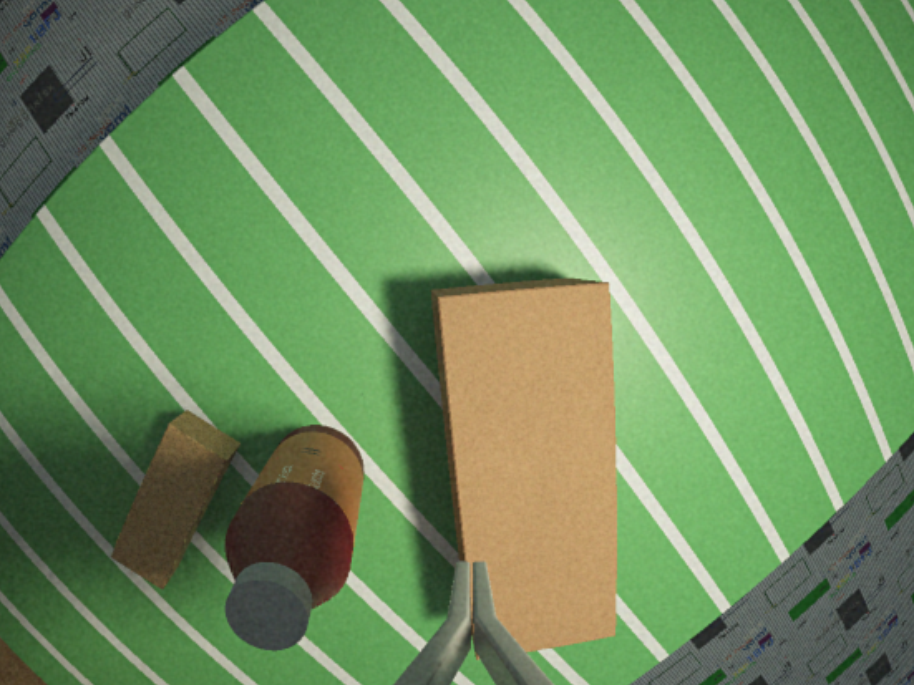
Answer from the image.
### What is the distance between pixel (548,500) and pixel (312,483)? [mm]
112

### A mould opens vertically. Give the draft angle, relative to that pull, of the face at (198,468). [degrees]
90

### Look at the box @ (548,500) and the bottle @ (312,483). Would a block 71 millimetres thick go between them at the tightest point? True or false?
False.

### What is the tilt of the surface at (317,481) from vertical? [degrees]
0

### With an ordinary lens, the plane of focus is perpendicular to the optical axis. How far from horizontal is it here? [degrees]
9

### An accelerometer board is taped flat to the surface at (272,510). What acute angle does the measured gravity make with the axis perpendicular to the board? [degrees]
65

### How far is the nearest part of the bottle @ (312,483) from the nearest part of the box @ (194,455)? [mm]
21

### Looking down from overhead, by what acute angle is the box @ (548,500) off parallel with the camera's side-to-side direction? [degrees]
85

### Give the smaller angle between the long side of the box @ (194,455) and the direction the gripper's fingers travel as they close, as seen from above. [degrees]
56

